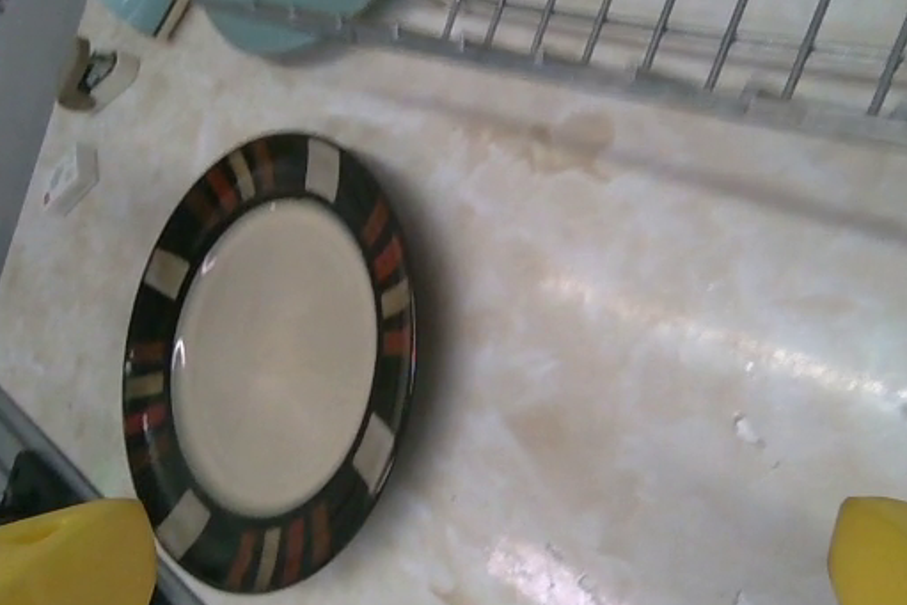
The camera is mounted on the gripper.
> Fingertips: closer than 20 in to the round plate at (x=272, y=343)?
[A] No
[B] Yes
[B] Yes
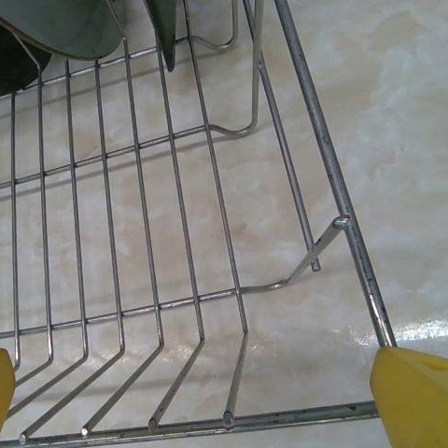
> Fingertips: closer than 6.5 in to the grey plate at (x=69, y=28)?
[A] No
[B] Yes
[A] No
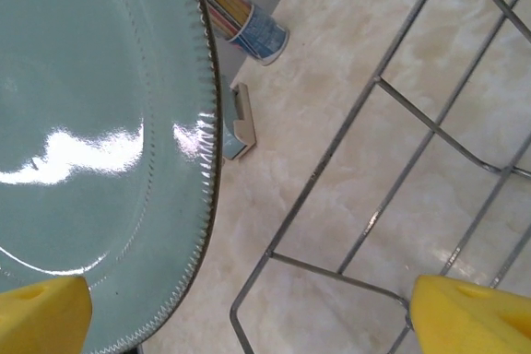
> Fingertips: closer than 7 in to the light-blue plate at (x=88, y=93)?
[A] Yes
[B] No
[A] Yes
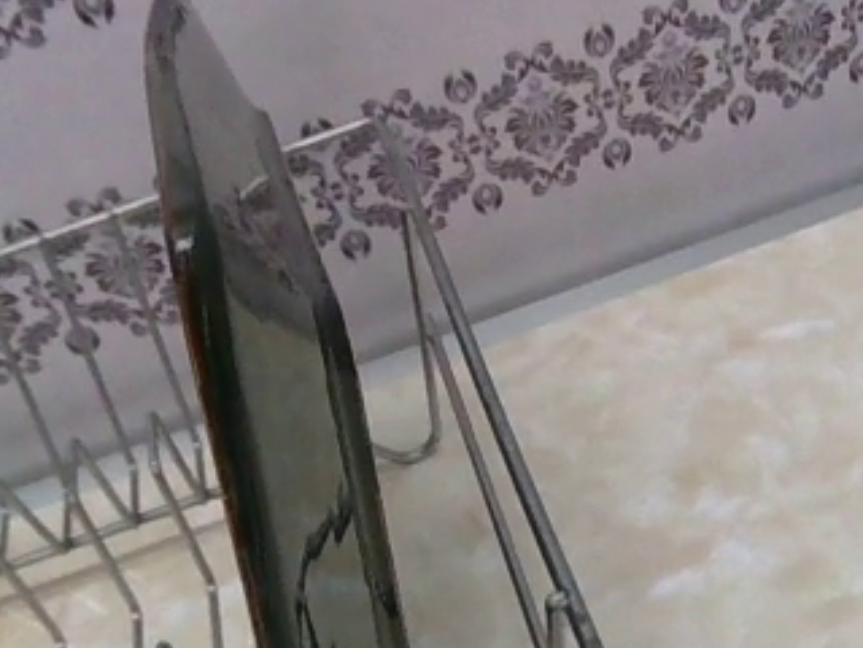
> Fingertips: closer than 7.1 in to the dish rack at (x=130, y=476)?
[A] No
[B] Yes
[A] No
